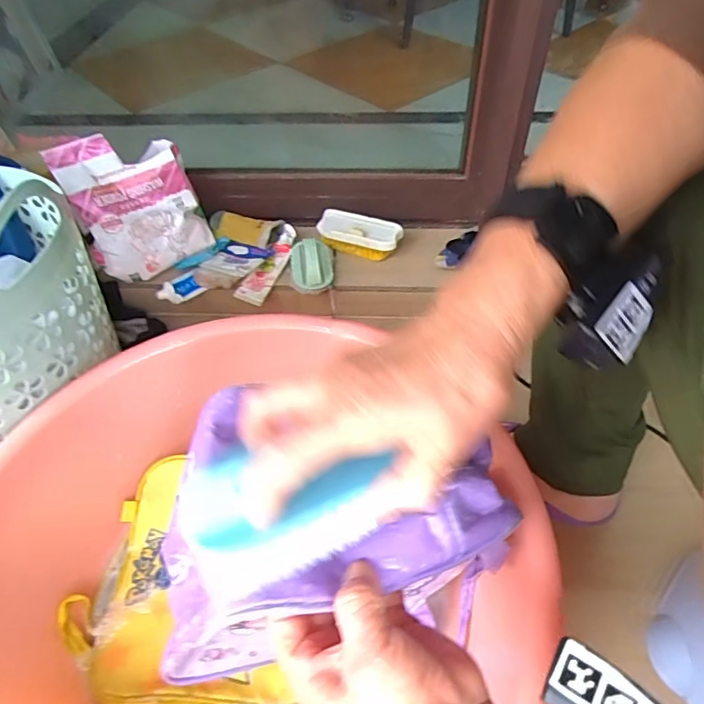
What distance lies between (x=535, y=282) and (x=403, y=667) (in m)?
0.19

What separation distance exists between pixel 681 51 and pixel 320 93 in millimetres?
1054

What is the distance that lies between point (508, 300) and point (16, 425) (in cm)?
48.5

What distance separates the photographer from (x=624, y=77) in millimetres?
251

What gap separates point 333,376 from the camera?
0.813 ft

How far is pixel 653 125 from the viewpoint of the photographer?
0.794 feet

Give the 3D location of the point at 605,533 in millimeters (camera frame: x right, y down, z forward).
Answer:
(279, 200, 552)

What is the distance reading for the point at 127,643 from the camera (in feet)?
1.61

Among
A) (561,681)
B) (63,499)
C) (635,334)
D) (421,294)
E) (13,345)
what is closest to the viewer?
(561,681)

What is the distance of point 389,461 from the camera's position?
0.24m

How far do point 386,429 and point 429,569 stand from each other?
0.372 ft

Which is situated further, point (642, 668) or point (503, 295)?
point (642, 668)

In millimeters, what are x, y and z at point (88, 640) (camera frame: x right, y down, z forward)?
(-261, 286, 497)

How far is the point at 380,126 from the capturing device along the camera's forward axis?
107.5cm

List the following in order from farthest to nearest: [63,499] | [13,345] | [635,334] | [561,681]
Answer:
1. [63,499]
2. [13,345]
3. [635,334]
4. [561,681]

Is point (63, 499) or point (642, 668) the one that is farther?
point (63, 499)

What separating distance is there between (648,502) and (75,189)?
2.739 feet

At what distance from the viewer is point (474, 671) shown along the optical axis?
24.7cm

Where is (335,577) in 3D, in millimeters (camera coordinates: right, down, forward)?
(-9, 123, 275)

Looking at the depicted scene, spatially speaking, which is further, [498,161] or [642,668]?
[498,161]

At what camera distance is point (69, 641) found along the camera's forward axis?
19.59 inches

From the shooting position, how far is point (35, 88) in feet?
3.85

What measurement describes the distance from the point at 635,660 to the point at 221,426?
0.47m
